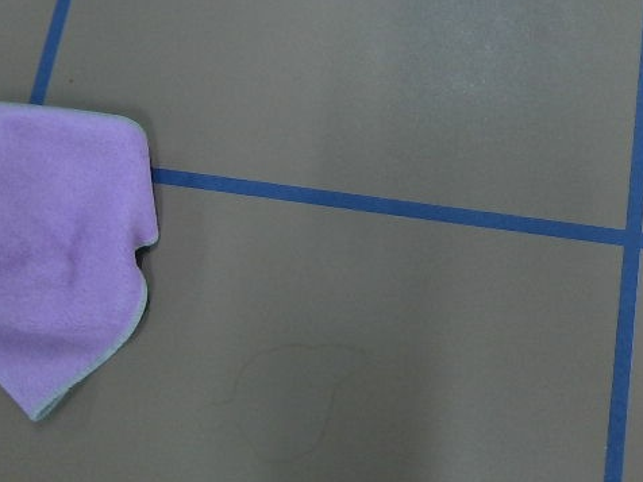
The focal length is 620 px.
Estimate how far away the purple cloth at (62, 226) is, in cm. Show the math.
Actual size ≈ 17.4 cm
Opposite edges: (62, 110), (62, 397)
Apparent size = 397 − 110 = 287 px
Distance = focal length × actual size ÷ apparent size = 620 × 17.4 ÷ 287 = 37.6 cm
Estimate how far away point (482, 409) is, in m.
0.372
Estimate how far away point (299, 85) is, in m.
0.414
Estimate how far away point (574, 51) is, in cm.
40.8
